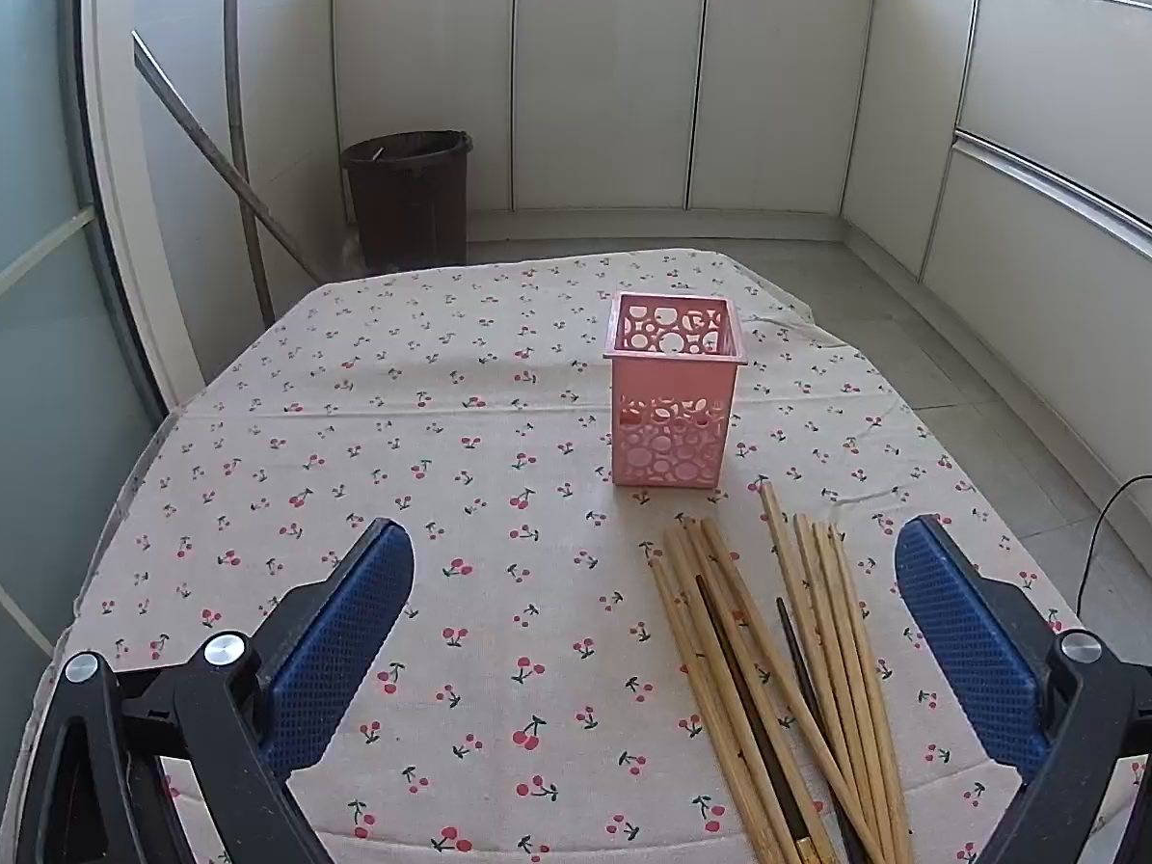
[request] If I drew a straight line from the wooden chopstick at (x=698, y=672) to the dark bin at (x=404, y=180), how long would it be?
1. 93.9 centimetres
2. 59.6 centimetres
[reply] 1.
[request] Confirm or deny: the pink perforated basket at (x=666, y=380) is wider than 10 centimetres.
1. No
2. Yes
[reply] 1.
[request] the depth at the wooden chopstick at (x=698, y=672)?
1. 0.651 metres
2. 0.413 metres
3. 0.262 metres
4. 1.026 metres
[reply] 3.
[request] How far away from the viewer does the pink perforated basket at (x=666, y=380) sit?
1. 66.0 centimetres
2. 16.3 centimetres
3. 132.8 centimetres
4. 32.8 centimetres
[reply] 4.
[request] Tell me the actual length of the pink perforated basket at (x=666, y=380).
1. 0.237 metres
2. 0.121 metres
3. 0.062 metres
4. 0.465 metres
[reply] 2.
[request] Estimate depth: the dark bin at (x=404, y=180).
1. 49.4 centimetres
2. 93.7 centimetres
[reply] 2.
